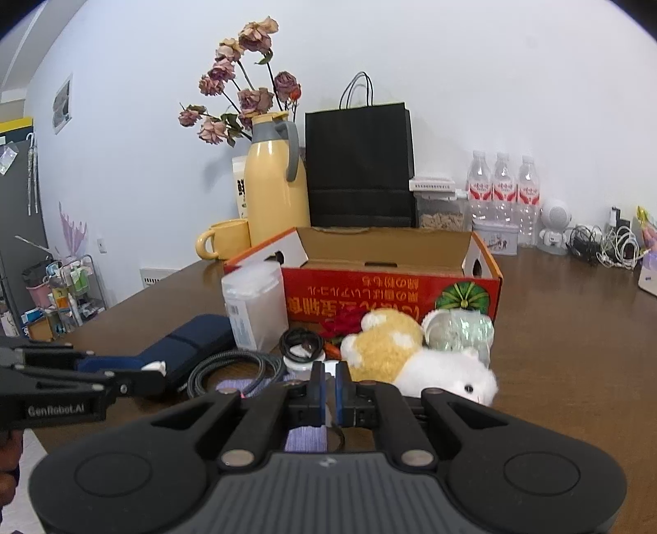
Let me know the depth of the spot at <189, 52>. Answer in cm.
75.5 centimeters
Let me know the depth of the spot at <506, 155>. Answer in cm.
59.0 centimeters
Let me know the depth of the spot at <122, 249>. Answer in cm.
127.6 centimeters
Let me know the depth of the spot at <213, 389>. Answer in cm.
26.0 centimeters
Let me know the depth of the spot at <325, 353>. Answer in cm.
28.9 centimeters
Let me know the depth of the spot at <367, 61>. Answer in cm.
62.4 centimeters
